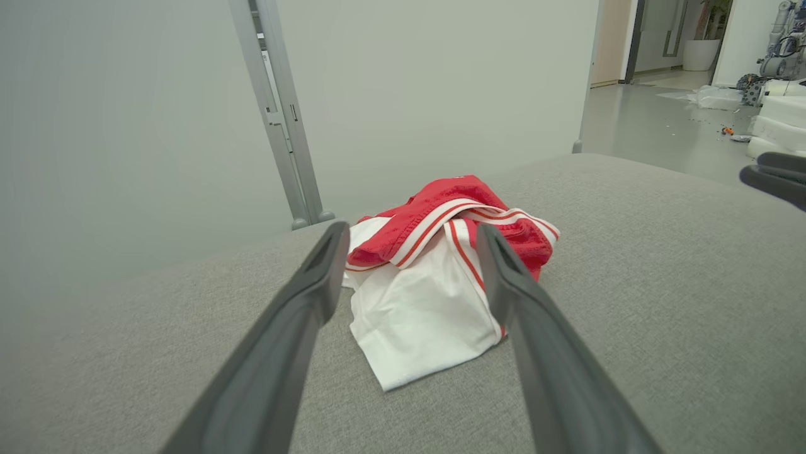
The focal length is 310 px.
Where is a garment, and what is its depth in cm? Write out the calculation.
Position in the image: (424, 326)
Edge pixels: (352, 322), (547, 221)
Span in the image = √((547 - 352)² + (322 - 221)²) = 220 px
Physical span ≈ 18.1 cm
Distance from the camera = focal length × physical span / span in the image = 310 × 18.1 / 220 = 25.5 cm
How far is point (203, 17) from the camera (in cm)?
53.8
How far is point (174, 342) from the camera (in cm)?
26.7
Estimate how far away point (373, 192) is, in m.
0.83
